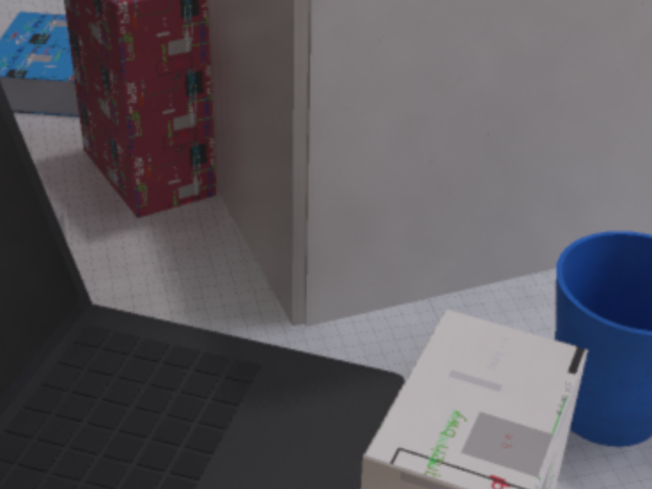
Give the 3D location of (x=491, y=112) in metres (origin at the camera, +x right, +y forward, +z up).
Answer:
(0.098, 0.638, 0.078)

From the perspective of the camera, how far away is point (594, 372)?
57.0cm

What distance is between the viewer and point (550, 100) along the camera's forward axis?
64.9 cm

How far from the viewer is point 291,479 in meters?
0.566

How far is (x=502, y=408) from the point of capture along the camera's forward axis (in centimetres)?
41.2

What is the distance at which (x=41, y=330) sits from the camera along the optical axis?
2.076 ft

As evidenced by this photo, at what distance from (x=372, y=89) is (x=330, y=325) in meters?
0.163

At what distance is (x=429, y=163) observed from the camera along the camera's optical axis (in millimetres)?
644

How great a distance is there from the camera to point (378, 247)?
0.667 meters

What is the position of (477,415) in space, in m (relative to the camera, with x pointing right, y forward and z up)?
(0.058, 0.409, -0.065)

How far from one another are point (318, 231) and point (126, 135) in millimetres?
172

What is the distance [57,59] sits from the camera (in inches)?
35.14

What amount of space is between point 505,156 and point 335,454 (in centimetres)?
21.3
